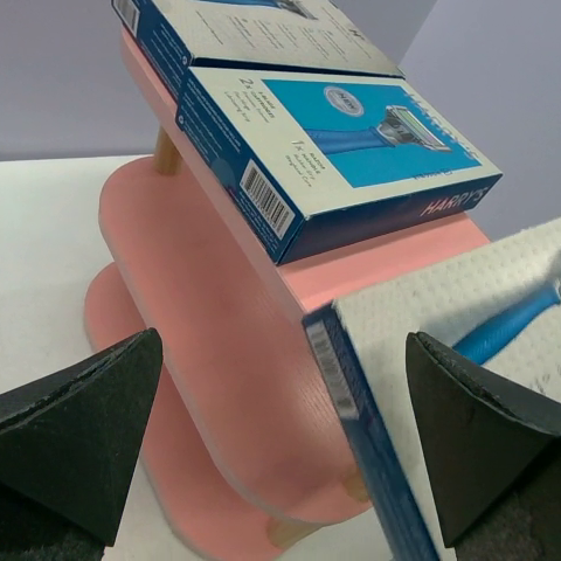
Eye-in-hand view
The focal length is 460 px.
Question: With the pink tier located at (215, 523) as the destination, does the razor box located at (330, 163) travel closer to the camera or farther from the camera?
Answer: farther

Question: In the photo, does the razor box located at (330, 163) lie right or left of the pink tier?
Answer: right

Question: As seen in the frame, should the razor box located at (330, 163) be carried up or down to reach the pink tier?
Answer: down

